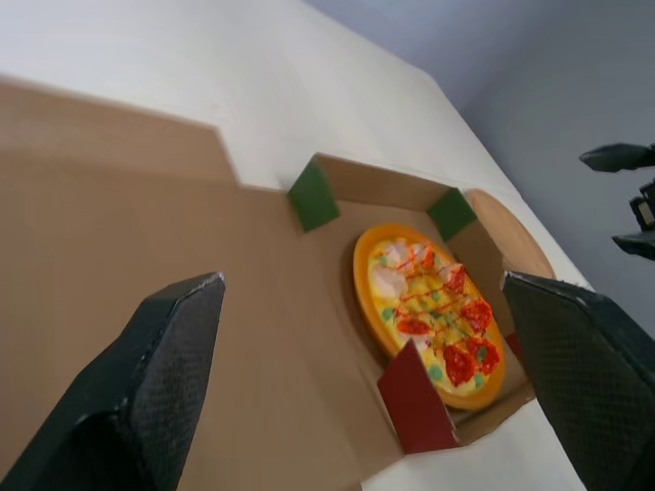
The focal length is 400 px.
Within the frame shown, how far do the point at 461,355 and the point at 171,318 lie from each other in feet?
0.926

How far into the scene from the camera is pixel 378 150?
52.8 cm

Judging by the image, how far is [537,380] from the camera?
0.288 ft

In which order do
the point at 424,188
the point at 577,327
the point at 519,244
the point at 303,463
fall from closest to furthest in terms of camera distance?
the point at 577,327
the point at 303,463
the point at 424,188
the point at 519,244

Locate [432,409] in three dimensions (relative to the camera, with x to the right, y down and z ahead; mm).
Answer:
(60, 95, 234)

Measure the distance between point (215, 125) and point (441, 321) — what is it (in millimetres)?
248

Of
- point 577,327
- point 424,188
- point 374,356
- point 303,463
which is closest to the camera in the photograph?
point 577,327

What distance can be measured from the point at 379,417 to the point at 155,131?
0.247 metres

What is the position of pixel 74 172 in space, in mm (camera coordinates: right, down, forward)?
(-142, -41, 224)

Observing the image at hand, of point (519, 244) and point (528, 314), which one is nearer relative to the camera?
point (528, 314)

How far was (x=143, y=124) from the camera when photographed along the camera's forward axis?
0.279 meters

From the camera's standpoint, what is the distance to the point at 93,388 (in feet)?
0.192

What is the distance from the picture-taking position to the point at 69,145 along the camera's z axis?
0.232 meters

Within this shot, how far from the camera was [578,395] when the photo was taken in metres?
0.073

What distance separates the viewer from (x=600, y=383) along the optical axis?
6.8 centimetres

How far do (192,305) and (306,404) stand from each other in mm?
170

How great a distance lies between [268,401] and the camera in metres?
0.217

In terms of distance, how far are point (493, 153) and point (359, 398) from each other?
82.8 cm

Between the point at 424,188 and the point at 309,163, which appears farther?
the point at 424,188

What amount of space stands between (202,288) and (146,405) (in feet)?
0.098

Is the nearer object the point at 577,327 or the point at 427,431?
the point at 577,327

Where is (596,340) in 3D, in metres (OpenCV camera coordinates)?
(0.046, 0.016, 0.068)

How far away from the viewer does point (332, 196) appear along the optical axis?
0.986ft
